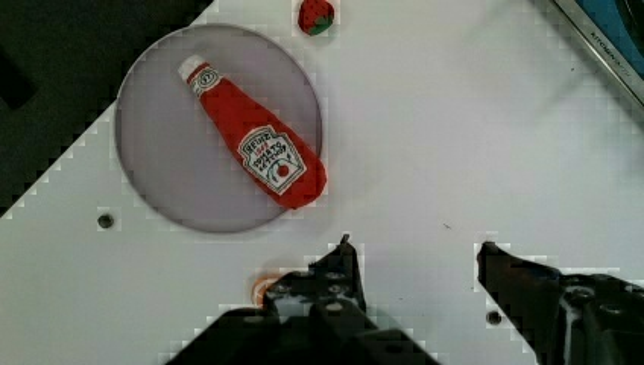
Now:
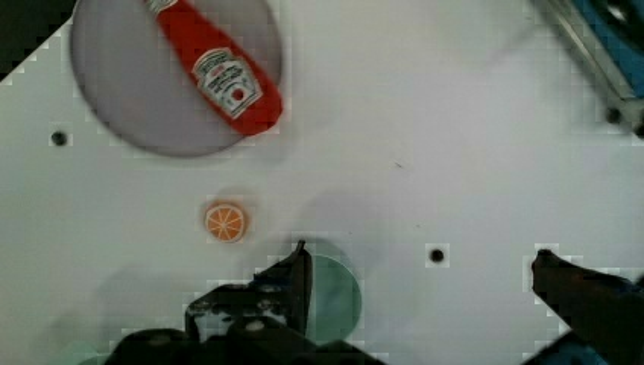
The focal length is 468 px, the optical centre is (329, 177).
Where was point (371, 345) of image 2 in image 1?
hidden
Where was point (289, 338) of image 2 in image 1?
on the gripper
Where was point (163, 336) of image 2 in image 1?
on the gripper
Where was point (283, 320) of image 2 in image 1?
on the gripper
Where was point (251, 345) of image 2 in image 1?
on the gripper
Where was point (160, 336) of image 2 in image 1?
on the gripper
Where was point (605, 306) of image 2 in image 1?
on the gripper
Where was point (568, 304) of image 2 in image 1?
on the gripper
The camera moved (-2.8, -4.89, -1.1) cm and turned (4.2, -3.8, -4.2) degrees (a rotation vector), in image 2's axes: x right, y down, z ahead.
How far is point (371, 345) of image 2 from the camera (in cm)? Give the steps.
In image 1: hidden, so can't triangulate
Depth ≈ 54.4 cm
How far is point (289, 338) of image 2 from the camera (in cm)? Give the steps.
In image 1: it moves with the camera, so can't triangulate
Depth ≈ 9.6 cm
